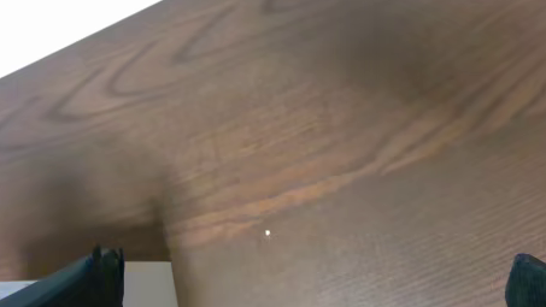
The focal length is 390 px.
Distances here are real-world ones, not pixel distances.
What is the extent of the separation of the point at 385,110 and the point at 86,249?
1.274 ft

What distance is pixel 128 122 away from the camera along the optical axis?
526 millimetres

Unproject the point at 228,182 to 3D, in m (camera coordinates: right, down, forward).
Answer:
(-0.049, 0.033, 0.457)

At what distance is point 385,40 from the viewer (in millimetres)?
440

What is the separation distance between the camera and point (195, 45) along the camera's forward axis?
0.53m

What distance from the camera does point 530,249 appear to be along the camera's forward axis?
13.35 inches

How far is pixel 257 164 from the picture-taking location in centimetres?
45.1

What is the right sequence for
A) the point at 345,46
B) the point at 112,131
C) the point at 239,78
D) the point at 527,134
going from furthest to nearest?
the point at 112,131 > the point at 239,78 > the point at 345,46 > the point at 527,134

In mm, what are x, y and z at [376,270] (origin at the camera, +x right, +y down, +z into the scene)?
(103, 115, 380)

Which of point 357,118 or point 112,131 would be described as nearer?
point 357,118

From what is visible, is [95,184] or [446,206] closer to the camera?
[446,206]

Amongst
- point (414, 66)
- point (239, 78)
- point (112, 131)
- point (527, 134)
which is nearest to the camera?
point (527, 134)

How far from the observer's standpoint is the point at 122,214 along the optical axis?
491 mm

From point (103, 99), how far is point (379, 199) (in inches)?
15.34

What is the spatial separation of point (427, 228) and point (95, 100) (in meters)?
0.45

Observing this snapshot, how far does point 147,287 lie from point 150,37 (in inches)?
13.21

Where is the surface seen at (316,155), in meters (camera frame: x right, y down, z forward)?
(0.049, 0.003, 0.430)

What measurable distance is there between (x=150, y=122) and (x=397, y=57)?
0.32 metres

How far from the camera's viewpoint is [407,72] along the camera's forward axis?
1.382 ft

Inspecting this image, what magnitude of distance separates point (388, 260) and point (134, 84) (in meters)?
0.39

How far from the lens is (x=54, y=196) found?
1.742ft

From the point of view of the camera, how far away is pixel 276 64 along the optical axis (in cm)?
47.8

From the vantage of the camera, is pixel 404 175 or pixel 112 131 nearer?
pixel 404 175
